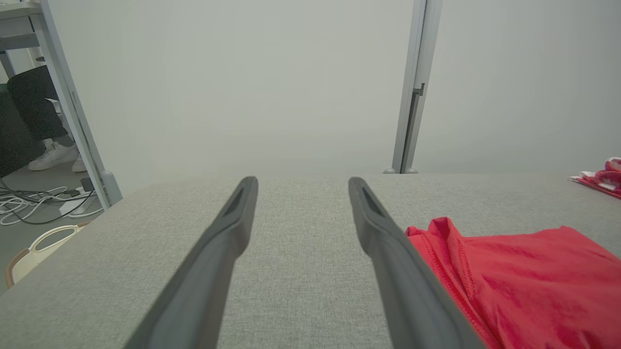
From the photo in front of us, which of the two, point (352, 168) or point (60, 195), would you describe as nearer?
point (352, 168)

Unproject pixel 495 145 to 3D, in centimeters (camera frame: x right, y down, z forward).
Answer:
(58.9, -7.2, 73.5)

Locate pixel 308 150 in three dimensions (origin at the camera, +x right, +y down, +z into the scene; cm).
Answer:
(-0.3, -5.7, 76.3)

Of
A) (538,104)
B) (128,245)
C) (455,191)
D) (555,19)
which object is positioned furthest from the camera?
(538,104)

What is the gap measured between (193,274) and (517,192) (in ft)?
1.625

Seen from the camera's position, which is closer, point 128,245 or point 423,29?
point 128,245

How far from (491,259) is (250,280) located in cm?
23.5

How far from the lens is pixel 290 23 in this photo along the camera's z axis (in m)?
0.613

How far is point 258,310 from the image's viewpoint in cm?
21.4

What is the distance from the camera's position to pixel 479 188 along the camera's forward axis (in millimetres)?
399

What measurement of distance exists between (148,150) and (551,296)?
0.967 m

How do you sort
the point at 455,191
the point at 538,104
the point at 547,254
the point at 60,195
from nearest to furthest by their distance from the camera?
the point at 547,254 < the point at 455,191 < the point at 538,104 < the point at 60,195

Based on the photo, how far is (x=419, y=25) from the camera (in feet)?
1.982

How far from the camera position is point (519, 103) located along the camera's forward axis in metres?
0.676

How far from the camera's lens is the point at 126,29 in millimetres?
628

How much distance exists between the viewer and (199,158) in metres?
0.789

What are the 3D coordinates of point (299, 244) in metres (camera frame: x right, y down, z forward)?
(-0.013, 0.093, 0.286)

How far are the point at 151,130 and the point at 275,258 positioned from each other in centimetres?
71.2

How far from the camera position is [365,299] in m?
0.219

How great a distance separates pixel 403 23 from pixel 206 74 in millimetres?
555

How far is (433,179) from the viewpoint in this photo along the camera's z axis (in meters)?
0.441

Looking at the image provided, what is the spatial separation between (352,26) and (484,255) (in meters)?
0.599

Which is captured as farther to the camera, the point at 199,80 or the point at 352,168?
the point at 352,168
